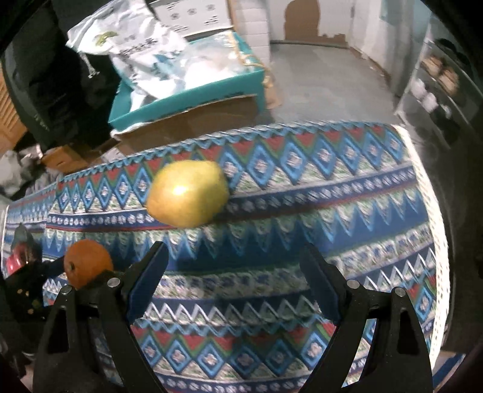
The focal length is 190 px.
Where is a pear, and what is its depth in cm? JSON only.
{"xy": [188, 191], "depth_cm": 14.8}
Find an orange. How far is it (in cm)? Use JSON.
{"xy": [86, 258], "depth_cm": 12.9}
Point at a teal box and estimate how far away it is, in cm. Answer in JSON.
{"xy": [247, 83], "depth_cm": 32.1}
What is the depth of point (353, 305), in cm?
5.4
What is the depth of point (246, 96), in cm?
34.5
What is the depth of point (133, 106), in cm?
38.0
